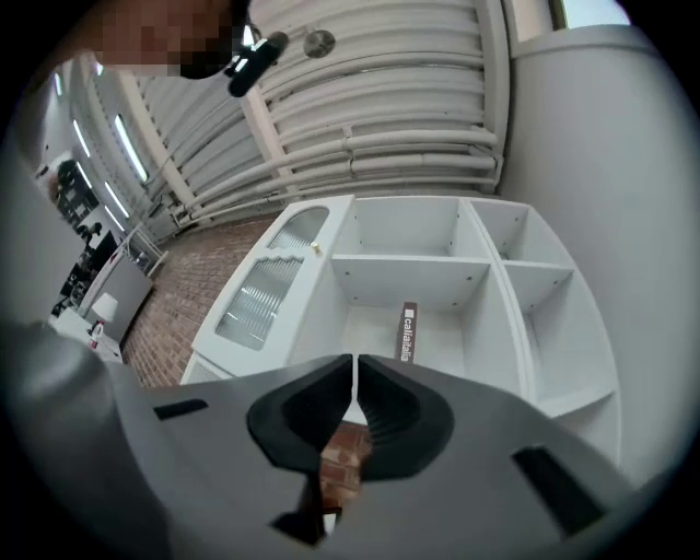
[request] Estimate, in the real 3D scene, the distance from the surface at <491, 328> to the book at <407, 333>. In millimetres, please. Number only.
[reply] 187
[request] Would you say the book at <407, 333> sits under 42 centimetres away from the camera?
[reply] yes
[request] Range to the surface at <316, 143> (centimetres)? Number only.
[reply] 126.6
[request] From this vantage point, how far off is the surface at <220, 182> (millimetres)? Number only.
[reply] 1612
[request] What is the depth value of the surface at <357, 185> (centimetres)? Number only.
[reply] 114.9
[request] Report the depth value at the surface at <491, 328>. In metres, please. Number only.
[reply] 0.285
